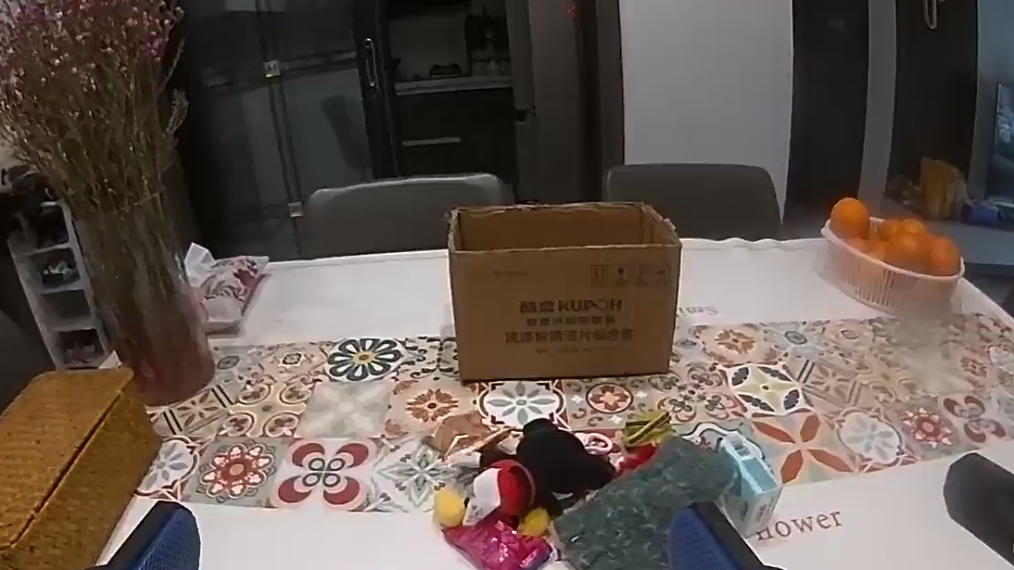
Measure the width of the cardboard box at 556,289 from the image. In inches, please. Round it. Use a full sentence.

The width across the cardboard box at 556,289 works out to 9 inches.

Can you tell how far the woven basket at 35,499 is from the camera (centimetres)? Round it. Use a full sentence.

Along the camera's viewing axis, the woven basket at 35,499 is 38 centimetres out.

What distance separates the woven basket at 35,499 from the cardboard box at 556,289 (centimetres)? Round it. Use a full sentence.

The distance from the woven basket at 35,499 to the cardboard box at 556,289 is 52 centimetres.

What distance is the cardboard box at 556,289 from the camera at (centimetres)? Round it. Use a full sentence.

The cardboard box at 556,289 has a depth from the camera of 55 centimetres.

